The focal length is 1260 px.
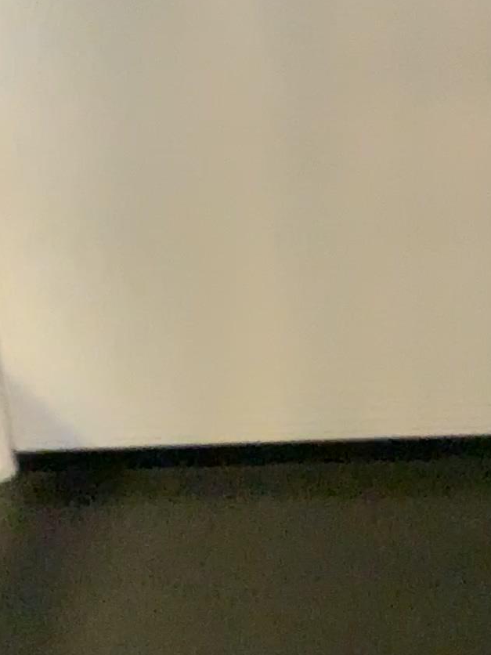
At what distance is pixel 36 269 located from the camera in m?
2.76

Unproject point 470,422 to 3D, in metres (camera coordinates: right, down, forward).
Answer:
(0.51, 0.21, 2.83)

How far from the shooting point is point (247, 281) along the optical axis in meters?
2.73

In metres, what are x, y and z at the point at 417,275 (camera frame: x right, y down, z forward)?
(0.37, -0.11, 2.69)

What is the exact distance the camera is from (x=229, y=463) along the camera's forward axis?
2.92 meters

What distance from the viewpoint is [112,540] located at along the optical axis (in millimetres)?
2734

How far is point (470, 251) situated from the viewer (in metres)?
2.66

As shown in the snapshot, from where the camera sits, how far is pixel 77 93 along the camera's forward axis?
8.51ft

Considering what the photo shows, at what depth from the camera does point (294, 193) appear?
2.64 metres

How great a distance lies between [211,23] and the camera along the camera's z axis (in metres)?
2.51

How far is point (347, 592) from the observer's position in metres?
2.49
